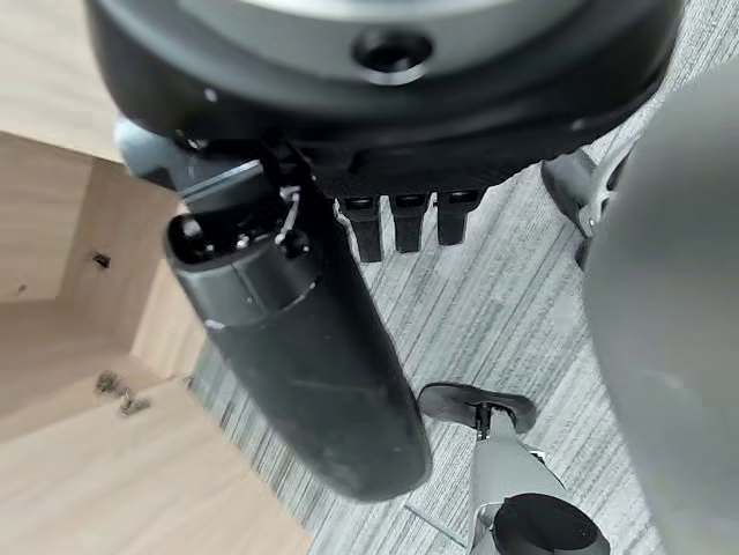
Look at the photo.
The camera is separated from point (514, 421) by 58 cm.
The camera sees point (485, 285) at a depth of 59 cm.
The segment joining point (514, 421) and point (485, 285) has a length of 23 cm.
